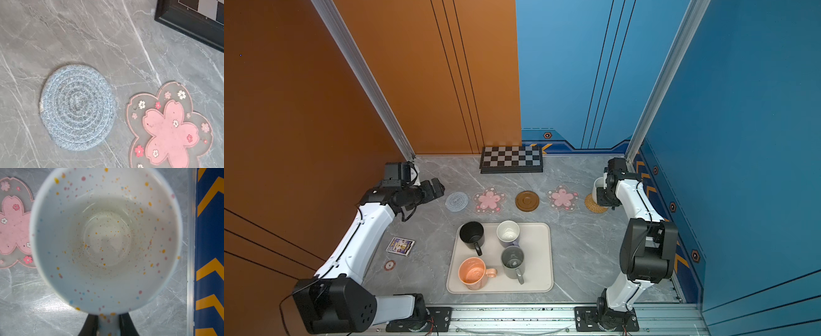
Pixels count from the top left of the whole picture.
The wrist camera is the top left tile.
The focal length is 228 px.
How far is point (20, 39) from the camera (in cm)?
30.0
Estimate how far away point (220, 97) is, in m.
0.389
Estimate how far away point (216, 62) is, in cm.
39.9
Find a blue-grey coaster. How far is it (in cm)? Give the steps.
Position in the image: (78, 106)
Endpoints: (59, 67), (95, 146)
Size in pixels = √((95 - 59)² + (146 - 67)²) = 87 px
Physical size ≈ 10.9 cm
Depth = focal length × physical size / size in pixels = 228 × 10.9 / 87 = 28.6 cm
